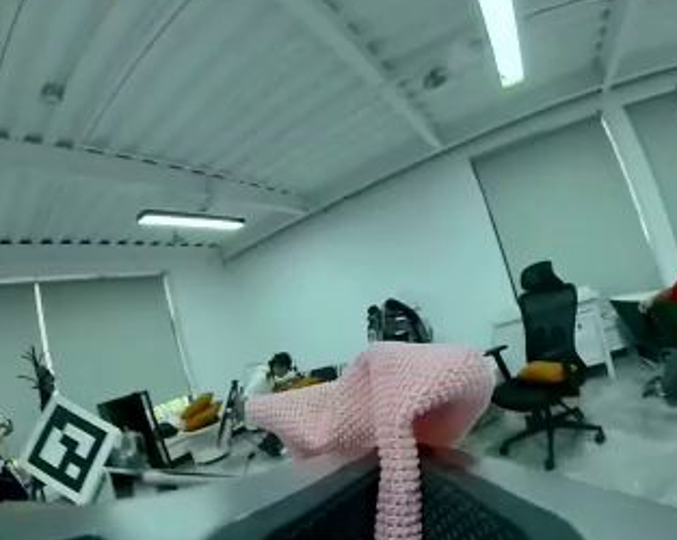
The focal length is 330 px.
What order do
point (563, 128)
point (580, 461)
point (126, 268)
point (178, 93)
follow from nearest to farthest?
point (580, 461) → point (178, 93) → point (563, 128) → point (126, 268)

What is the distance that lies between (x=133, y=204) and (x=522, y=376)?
387.8 centimetres

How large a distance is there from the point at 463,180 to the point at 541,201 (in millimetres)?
894

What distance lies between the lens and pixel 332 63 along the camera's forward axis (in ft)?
6.853

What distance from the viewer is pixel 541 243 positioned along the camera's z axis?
9.900 feet

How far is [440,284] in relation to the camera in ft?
11.484

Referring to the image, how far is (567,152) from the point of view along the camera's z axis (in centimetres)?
285.9

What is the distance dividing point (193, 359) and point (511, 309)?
4217 mm

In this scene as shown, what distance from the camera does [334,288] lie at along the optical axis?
4.191 meters

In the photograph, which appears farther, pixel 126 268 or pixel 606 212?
pixel 126 268

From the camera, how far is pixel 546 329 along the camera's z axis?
186.9 centimetres

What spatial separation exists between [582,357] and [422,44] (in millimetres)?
2912

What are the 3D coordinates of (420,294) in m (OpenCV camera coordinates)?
(0.929, 0.283, 3.612)

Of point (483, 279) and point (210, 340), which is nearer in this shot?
point (483, 279)

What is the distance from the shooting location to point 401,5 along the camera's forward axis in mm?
1704

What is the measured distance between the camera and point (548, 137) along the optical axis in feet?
9.729

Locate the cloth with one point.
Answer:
[392,443]

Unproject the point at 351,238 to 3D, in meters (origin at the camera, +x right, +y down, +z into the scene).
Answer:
(0.156, -0.392, 4.074)
